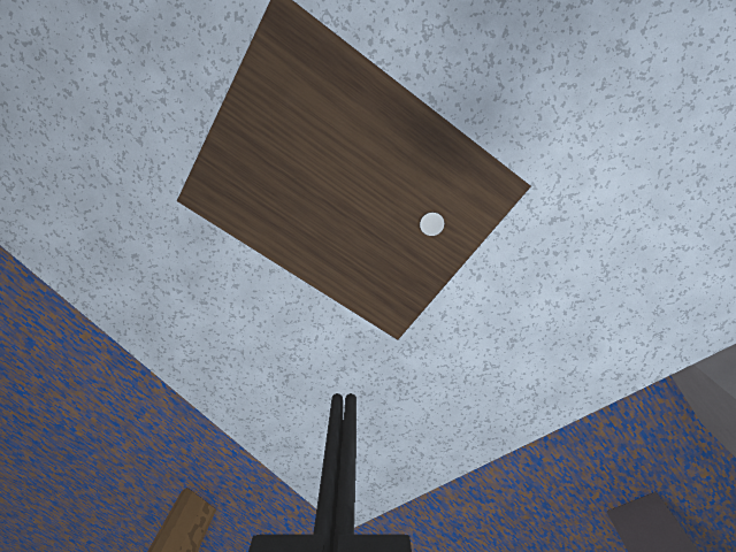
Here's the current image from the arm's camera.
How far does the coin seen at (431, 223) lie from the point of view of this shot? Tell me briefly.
Somewhere near 15.5 inches.
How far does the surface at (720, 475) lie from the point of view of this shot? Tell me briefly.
Somewhere near 63.6 inches.
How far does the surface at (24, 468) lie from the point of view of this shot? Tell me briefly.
Somewhere near 73.9 inches.
